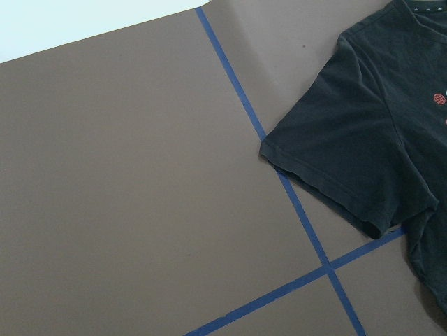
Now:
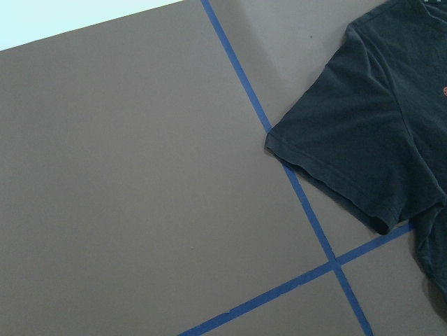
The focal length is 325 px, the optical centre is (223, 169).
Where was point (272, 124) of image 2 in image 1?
[266, 132]
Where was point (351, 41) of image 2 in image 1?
[343, 50]
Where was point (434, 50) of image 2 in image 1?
[424, 58]
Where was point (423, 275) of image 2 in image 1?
[415, 278]
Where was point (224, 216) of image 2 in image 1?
[220, 222]
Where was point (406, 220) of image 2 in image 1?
[398, 225]
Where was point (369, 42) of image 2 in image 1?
[361, 51]
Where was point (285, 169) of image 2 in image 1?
[279, 175]
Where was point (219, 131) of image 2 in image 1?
[215, 139]
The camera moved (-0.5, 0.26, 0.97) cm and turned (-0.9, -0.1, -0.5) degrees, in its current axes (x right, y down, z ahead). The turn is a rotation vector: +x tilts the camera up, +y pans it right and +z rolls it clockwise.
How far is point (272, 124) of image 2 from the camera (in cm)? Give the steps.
Match in image 1: (266, 132)
Lens distortion: small
Corrected for the turn = (266, 132) rotated by (0.9, 0.1, 0.5) degrees = (267, 127)
Parallax in x = 267 - 272 = -5 px, too small to triangulate
Estimated depth ~ 42.0 cm
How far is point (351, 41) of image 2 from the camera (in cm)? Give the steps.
Match in image 1: (343, 50)
Lens distortion: small
Corrected for the turn = (343, 50) rotated by (0.9, 0.1, 0.5) degrees = (345, 45)
Parallax in x = 345 - 351 = -6 px, too small to triangulate
Estimated depth ~ 45.1 cm
